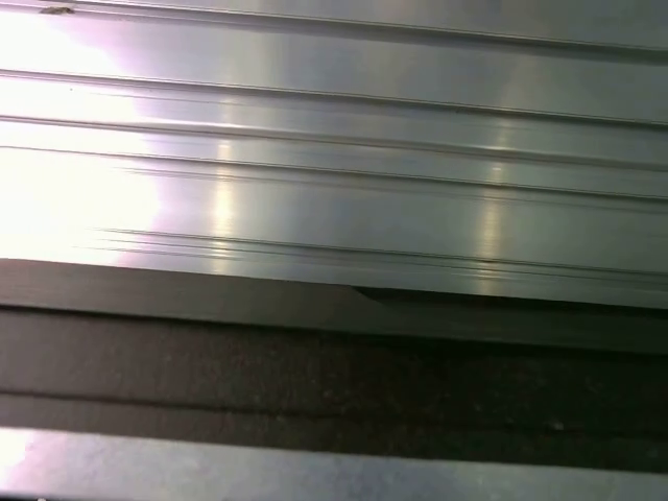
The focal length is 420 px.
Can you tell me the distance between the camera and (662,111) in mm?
217

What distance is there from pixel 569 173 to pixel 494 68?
73 millimetres

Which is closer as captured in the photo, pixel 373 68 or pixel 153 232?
pixel 373 68

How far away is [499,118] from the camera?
0.720 ft

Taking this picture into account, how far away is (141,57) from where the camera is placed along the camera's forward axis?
219 mm

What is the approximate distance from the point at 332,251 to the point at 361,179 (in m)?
0.046

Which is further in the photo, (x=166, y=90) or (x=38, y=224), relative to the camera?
(x=38, y=224)

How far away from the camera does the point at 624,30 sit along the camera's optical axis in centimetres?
21.7

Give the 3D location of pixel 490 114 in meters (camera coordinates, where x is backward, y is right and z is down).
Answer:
(-0.219, 0.084, -0.076)

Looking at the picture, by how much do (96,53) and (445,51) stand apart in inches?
7.33

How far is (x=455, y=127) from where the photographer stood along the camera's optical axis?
22.0 centimetres

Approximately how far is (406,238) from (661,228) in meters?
0.154

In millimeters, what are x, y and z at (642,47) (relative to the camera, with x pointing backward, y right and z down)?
(-217, 164, -111)

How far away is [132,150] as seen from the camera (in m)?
0.231

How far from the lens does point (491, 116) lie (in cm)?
21.9

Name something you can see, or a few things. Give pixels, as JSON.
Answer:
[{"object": "dark band", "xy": [334, 365]}]

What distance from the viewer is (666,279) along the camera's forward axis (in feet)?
0.827
